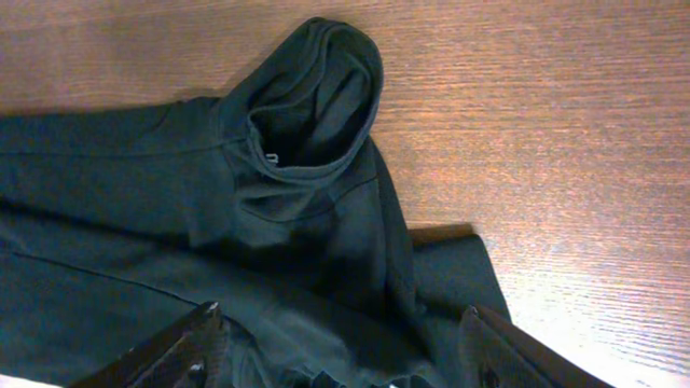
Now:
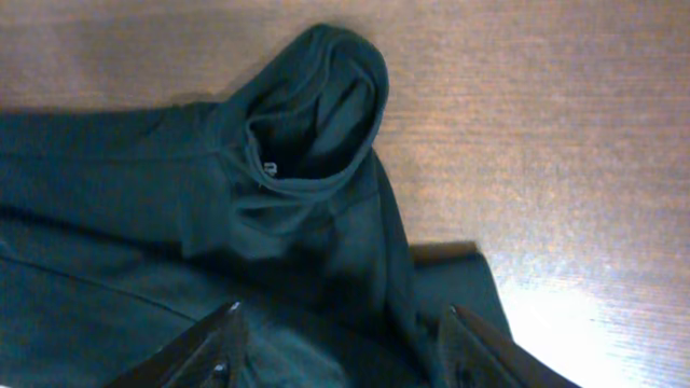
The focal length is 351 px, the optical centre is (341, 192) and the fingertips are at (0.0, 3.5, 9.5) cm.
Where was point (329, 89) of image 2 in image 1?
[327, 81]
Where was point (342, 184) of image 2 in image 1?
[341, 171]
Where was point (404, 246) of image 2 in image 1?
[403, 229]
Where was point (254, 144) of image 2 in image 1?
[256, 135]
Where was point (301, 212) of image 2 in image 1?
[303, 199]
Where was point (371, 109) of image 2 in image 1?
[367, 98]
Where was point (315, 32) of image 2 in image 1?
[311, 26]
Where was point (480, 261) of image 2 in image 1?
[476, 242]
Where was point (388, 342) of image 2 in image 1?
[388, 319]
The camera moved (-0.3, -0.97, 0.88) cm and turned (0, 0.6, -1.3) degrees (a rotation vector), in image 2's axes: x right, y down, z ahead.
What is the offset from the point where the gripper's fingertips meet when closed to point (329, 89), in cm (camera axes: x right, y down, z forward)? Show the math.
Same point in image 1: (327, 81)
Lens distortion: small
Corrected for the turn = (327, 81) rotated by (0, -0.6, 1.3) degrees = (326, 81)
Disparity in y = 81 - 89 = -8 px, too small to triangulate
Estimated depth ≈ 24.2 cm
Right of the camera = (x - centre x) · depth / focal length = (329 - 341) · 24.2 / 351 = -0.8 cm
Down from the camera = (y - centre y) · depth / focal length = (89 - 192) · 24.2 / 351 = -7.1 cm
From the fingertips = (right, down, depth) - fingertips = (-0.8, -7.1, 24.2) - (0.0, 3.5, 9.5) = (-0.8, -10.6, 14.7) cm
Is that point where the fingertips would close? no
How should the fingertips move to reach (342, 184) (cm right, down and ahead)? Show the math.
Same point in image 1: (341, 171)
Lens distortion: small
Corrected for the turn = (341, 171) rotated by (0, -0.6, 1.3) degrees = (338, 171)
Disparity in y = 171 - 184 = -13 px
Pixels from centre = 171 - 192 = -21 px
Depth = (focal length · move down - pixels from centre · move ahead) / disparity = (351 · (-0.97) - (-21) · 0.88) / (-13) = (-340.47 - (-18.48)) / (-13) = -321.99 / (-13) = 24.8 cm
Right of the camera = (x - centre x) · depth / focal length = (342 - 341) · 24.8 / 351 = 0.1 cm
Down from the camera = (y - centre y) · depth / focal length = (184 - 192) · 24.8 / 351 = -0.6 cm
From the fingertips = (right, down, depth) - fingertips = (0.1, -0.6, 24.8) - (0.0, 3.5, 9.5) = (0.1, -4.1, 15.3) cm
Is that point where the fingertips would close? no
